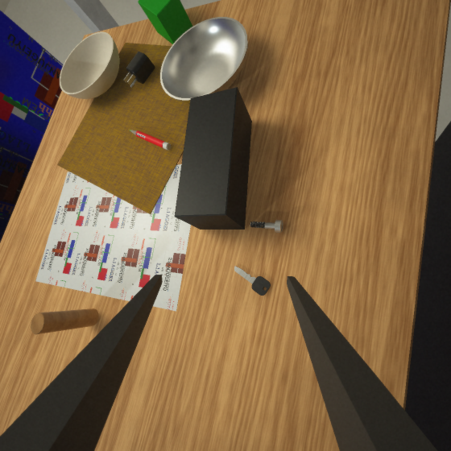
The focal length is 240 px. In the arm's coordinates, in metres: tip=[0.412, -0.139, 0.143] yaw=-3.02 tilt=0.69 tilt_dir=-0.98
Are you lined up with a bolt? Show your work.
Bolt: at (269, 225)
Spot straight below the gripper: (283, 286)
Gap right in the picture ≈ -0.011 m
Gap up in the picture ≈ 0.068 m
Picture right, in the arm's axes = (cos(yaw), sin(yaw)) = (cos(-3.02), sin(-3.02)) = (-0.993, -0.121)
Picture up, in the arm's axes = (-sin(yaw), cos(yaw)) = (0.121, -0.993)
Move = gap right × picture right + gap up × picture up = -0.011 × (-0.993, -0.121) + 0.068 × (0.121, -0.993) = (0.019, -0.066) m
Target = tip + move = (0.412, -0.139) + (0.019, -0.066) = (0.431, -0.205) m
Length of the move = √(0.019² + (-0.066)²) = 0.069 m
Lined up (within 0.02 m)? 0.069 ≥ 0.02, so no
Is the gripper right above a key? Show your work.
Key: at (254, 281)
Spot straight below the gripper: (283, 286)
Gap right in the picture ≈ -0.032 m
Gap up in the picture ≈ 0.005 m
Picture right, in the arm's axes = (cos(yaw), sin(yaw)) = (cos(-3.02), sin(-3.02)) = (-0.993, -0.121)
Picture up, in the arm's axes = (-sin(yaw), cos(yaw)) = (0.121, -0.993)
Move = gap right × picture right + gap up × picture up = -0.032 × (-0.993, -0.121) + 0.005 × (0.121, -0.993) = (0.032, -0.001) m
Target = tip + move = (0.412, -0.139) + (0.032, -0.001) = (0.444, -0.140) m
Length of the move = √(0.032² + (-0.001)²) = 0.032 m
Lined up (within 0.02 m)? 0.032 ≥ 0.02, so no
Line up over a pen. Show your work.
Pen: at (152, 139)
Spot straight below the gripper: (283, 286)
Gap right in the picture ≈ -0.195 m
Gap up in the picture ≈ 0.227 m
Picture right, in the arm's axes = (cos(yaw), sin(yaw)) = (cos(-3.02), sin(-3.02)) = (-0.993, -0.121)
Picture up, in the arm's axes = (-sin(yaw), cos(yaw)) = (0.121, -0.993)
Move = gap right × picture right + gap up × picture up = -0.195 × (-0.993, -0.121) + 0.227 × (0.121, -0.993) = (0.221, -0.202) m
Target = tip + move = (0.412, -0.139) + (0.221, -0.202) = (0.633, -0.341) m
Length of the move = √(0.221² + (-0.202)²) = 0.299 m
Already lined up (within 0.02 m)? 0.299 ≥ 0.02, so no
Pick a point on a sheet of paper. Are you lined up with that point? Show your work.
Sheet of paper: at (115, 243)
Spot straight below the gripper: (283, 286)
Gap right in the picture ≈ -0.257 m
Gap up in the picture ≈ 0.063 m
Picture right, in the arm's axes = (cos(yaw), sin(yaw)) = (cos(-3.02), sin(-3.02)) = (-0.993, -0.121)
Picture up, in the arm's axes = (-sin(yaw), cos(yaw)) = (0.121, -0.993)
Move = gap right × picture right + gap up × picture up = -0.257 × (-0.993, -0.121) + 0.063 × (0.121, -0.993) = (0.263, -0.031) m
Target = tip + move = (0.412, -0.139) + (0.263, -0.031) = (0.675, -0.170) m
Length of the move = √(0.263² + (-0.031)²) = 0.265 m
Lined up (within 0.02 m)? 0.265 ≥ 0.02, so no
